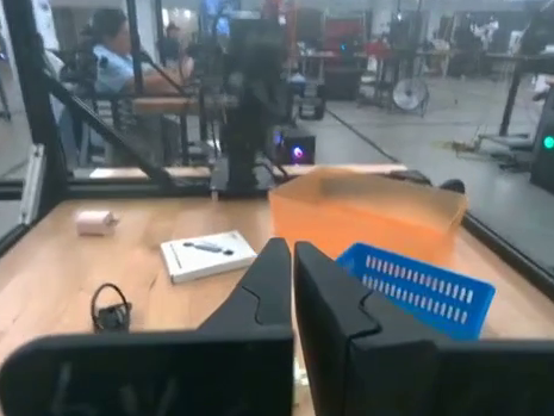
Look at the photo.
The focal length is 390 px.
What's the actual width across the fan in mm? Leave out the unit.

371

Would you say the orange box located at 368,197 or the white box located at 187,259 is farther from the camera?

orange box

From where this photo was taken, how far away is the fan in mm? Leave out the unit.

4088

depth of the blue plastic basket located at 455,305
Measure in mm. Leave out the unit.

412

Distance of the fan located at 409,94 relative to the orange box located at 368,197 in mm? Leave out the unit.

3847

